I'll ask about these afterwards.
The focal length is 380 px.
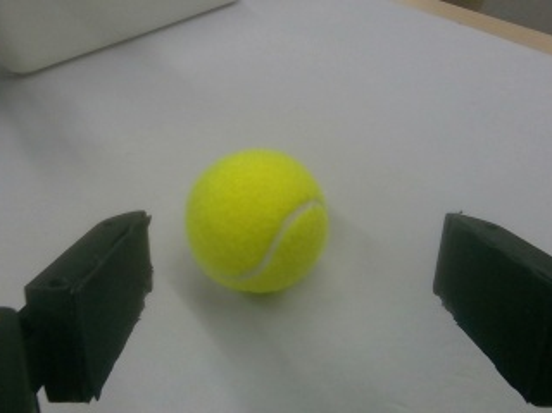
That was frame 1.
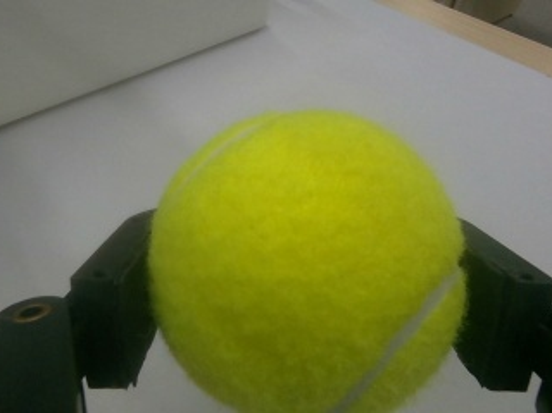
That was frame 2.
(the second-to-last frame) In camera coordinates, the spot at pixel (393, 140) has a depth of 27.4 centimeters.
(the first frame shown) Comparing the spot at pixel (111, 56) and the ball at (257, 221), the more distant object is the spot at pixel (111, 56).
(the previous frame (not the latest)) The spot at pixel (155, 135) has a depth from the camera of 27.3 centimeters.
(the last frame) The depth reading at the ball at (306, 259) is 6.7 centimeters.
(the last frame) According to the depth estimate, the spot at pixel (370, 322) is 6.8 centimeters from the camera.
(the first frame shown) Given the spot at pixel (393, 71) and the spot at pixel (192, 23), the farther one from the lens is the spot at pixel (192, 23).
